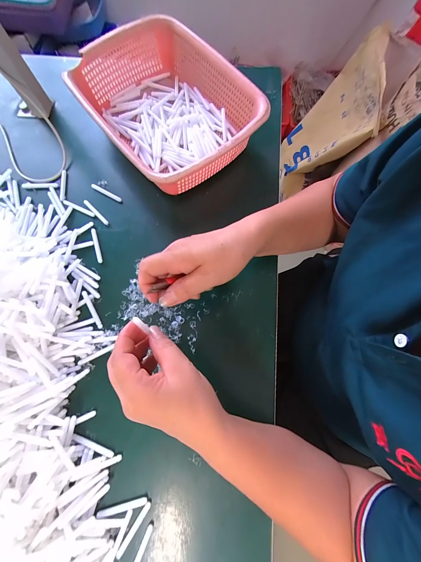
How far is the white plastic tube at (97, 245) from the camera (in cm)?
35.9
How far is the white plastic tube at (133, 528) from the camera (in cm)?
26.4
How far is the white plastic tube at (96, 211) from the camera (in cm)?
37.3
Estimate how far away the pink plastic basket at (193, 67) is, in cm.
37.1
